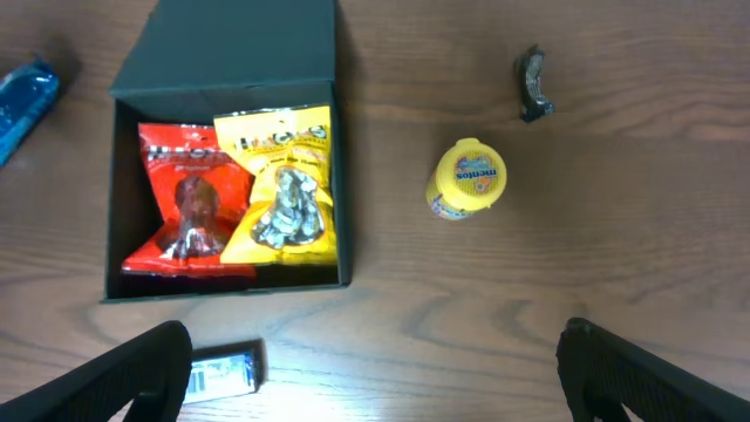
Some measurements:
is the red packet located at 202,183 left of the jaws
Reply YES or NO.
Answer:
YES
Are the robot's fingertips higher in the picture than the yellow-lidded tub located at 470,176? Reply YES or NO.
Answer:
NO
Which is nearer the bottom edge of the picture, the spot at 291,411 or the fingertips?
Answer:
the spot at 291,411
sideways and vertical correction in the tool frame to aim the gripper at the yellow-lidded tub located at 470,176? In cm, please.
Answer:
7.8 cm to the right; 3.2 cm down
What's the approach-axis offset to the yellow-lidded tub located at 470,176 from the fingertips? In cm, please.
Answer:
21.9 cm
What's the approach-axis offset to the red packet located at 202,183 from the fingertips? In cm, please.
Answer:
25.4 cm
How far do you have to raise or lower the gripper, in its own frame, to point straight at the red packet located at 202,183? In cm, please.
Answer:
5.2 cm down
